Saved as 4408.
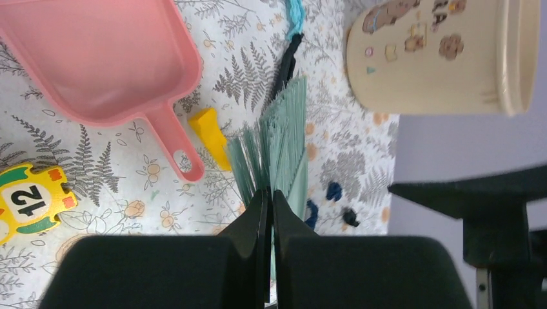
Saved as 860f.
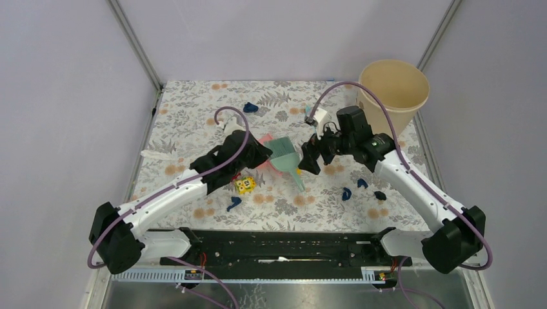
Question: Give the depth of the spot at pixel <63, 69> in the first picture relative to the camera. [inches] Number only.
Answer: 9.1

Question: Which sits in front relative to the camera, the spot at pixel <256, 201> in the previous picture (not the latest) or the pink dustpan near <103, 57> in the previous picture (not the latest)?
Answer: spot at pixel <256, 201> in the previous picture (not the latest)

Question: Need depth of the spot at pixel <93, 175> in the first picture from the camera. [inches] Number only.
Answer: 9.9

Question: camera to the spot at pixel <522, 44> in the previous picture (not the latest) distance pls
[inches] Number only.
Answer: 18.5

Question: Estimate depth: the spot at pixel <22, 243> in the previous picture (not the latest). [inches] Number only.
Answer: 8.7

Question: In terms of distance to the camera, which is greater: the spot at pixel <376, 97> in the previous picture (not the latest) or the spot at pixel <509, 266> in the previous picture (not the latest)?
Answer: spot at pixel <376, 97> in the previous picture (not the latest)

